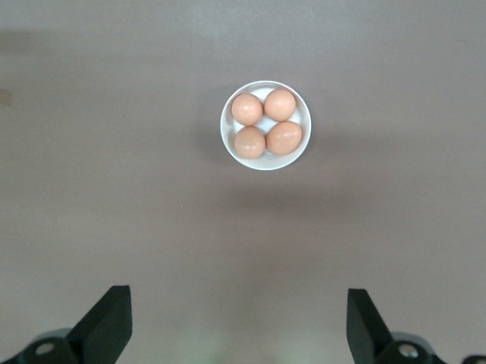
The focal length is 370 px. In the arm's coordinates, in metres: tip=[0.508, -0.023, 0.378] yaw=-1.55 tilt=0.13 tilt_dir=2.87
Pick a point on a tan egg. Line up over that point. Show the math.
Tan egg: at (284, 137)
Spot straight below the gripper: (265, 146)
Error right in the picture ≈ 0.026 m
Error up in the picture ≈ 0.013 m
Picture right, in the arm's axes = (cos(yaw), sin(yaw)) = (cos(-1.55), sin(-1.55)) = (0.021, -1.000)
Picture up, in the arm's axes = (-sin(yaw), cos(yaw)) = (1.000, 0.021)
Move = error right * picture right + error up * picture up = 0.026 * (0.021, -1.000) + 0.013 * (1.000, 0.021) = (0.014, -0.026) m
Goal = tip + move = (0.508, -0.023) + (0.014, -0.026) = (0.522, -0.049) m
Length of the move = sqrt(0.014^2 + (-0.026)^2) = 0.030 m
Lined up to begin with (within 0.02 m)? 0.030 >= 0.02, so no
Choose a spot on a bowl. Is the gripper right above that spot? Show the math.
Bowl: at (269, 161)
Spot straight below the gripper: (265, 146)
Error right in the picture ≈ 0.006 m
Error up in the picture ≈ -0.021 m
Picture right, in the arm's axes = (cos(yaw), sin(yaw)) = (cos(-1.55), sin(-1.55)) = (0.021, -1.000)
Picture up, in the arm's axes = (-sin(yaw), cos(yaw)) = (1.000, 0.021)
Move = error right * picture right + error up * picture up = 0.006 * (0.021, -1.000) + (-0.021) * (1.000, 0.021) = (-0.021, -0.006) m
Goal = tip + move = (0.508, -0.023) + (-0.021, -0.006) = (0.487, -0.029) m
Length of the move = sqrt((-0.021)^2 + (-0.006)^2) = 0.022 m
Lined up (within 0.02 m)? 0.022 >= 0.02, so no
